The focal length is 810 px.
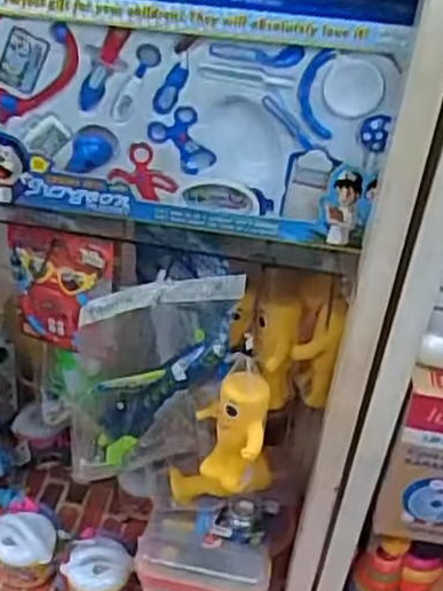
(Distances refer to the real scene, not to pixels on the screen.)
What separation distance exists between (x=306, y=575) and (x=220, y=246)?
584 mm

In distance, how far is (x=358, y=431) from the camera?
108.8 centimetres

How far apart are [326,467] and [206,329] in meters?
0.260

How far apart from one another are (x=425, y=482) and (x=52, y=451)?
2.832ft

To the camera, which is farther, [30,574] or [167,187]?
[30,574]

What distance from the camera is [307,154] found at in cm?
93.9

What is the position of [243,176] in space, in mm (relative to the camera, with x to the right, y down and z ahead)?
(25, -138, 974)

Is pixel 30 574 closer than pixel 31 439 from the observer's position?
Yes

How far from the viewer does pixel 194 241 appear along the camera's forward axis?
104.6 centimetres

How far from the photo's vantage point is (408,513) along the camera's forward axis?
1.147 m

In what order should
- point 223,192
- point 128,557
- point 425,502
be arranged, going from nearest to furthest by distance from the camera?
point 223,192 < point 425,502 < point 128,557

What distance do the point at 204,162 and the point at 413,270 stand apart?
0.273 metres

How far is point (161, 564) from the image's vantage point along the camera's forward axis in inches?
51.92

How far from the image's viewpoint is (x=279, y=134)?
0.932 metres

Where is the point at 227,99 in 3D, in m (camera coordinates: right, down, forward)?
(0.005, -0.216, 0.924)

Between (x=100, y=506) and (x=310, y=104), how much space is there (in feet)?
3.338

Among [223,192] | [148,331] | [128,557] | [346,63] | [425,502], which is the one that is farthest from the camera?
[128,557]

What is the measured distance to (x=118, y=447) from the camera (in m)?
1.201

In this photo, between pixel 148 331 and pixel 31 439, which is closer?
pixel 148 331

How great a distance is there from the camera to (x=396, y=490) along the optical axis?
112.1 centimetres

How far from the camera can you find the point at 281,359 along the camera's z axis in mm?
1234

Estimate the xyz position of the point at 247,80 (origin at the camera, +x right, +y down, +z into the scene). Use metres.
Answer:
(0.027, -0.231, 0.906)

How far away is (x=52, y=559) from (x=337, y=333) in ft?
2.265
